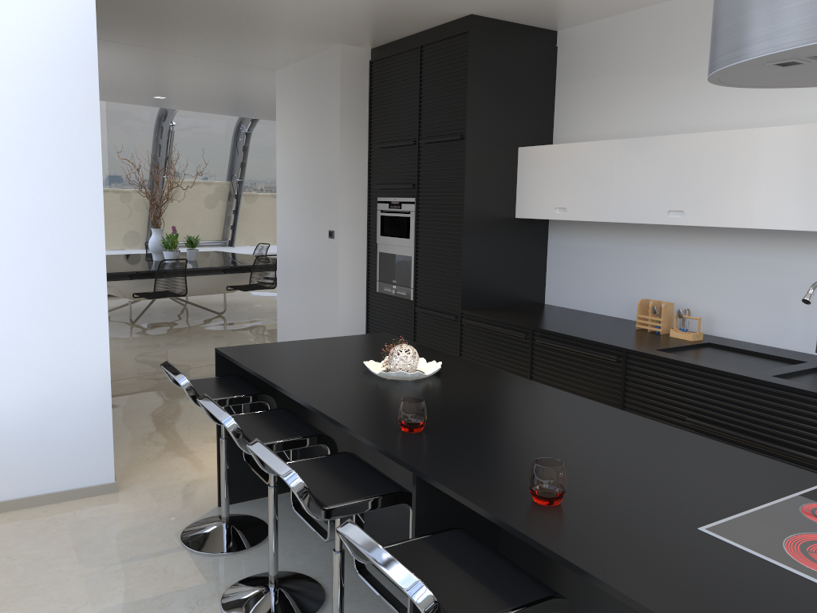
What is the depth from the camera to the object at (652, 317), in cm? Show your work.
Edge pixels: (636, 317), (673, 317)
Physical size across the view ≈ 23.1 cm
Apparent size = 673 - 636 = 37 px
Focal length ≈ 710 px
Depth = focal length * physical size / apparent size = 710 * 23.1 / 37 = 443.3 cm
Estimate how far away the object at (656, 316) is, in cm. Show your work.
Edge pixels: (655, 306), (657, 332)
Physical size across the view ≈ 16.1 cm
Apparent size = sqrt((657 - 655)^2 + (332 - 306)^2) = 26 px
Depth = focal length * physical size / apparent size = 710 * 16.1 / 26 = 439.7 cm
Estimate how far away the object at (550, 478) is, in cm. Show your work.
Edge pixels: (547, 457), (547, 505)
Physical size across the view ≈ 12.4 cm
Apparent size = 505 - 457 = 48 px
Depth = focal length * physical size / apparent size = 710 * 12.4 / 48 = 183.4 cm
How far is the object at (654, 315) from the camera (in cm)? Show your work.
Edge pixels: (653, 305), (655, 328)
Physical size across the view ≈ 13.9 cm
Apparent size = sqrt((655 - 653)^2 + (328 - 305)^2) = 23 px
Depth = focal length * physical size / apparent size = 710 * 13.9 / 23 = 429.1 cm
